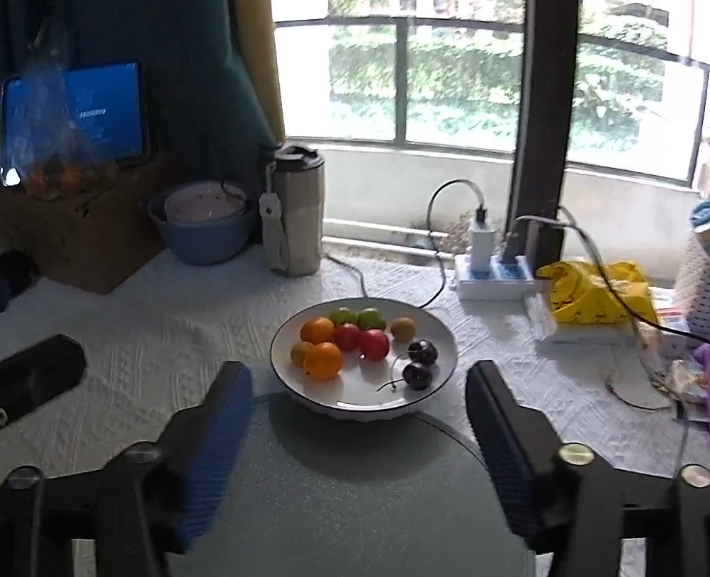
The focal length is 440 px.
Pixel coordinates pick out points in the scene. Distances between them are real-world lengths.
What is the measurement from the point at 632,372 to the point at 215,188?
611 millimetres

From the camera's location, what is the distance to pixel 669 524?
54 millimetres

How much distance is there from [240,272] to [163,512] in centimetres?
53.8

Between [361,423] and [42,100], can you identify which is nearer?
[361,423]

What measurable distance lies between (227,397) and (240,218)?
48.5 centimetres

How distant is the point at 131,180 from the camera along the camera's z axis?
1.728ft

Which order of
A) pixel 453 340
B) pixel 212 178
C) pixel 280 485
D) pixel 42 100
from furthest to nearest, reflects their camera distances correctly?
pixel 212 178 > pixel 42 100 > pixel 453 340 > pixel 280 485

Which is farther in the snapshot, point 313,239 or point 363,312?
point 313,239

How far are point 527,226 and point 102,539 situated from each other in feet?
1.82

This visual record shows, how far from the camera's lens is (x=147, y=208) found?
55.4 centimetres

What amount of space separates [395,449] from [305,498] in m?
0.09

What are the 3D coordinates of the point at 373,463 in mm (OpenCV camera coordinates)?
(15, 141, 332)

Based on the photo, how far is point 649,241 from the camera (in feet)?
2.28

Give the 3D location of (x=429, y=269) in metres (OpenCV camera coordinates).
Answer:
(0.103, -0.025, 0.595)

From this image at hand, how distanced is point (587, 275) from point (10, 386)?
49.4 cm

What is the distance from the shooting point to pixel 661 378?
0.37 m

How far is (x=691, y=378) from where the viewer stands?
341 mm

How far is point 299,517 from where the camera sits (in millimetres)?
288

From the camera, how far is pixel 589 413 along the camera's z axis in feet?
1.16

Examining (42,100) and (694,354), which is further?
(42,100)

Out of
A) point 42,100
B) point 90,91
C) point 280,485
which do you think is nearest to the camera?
point 280,485

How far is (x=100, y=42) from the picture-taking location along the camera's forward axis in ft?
1.71

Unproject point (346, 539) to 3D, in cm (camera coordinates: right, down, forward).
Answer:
(-0.6, 17.8, 27.3)
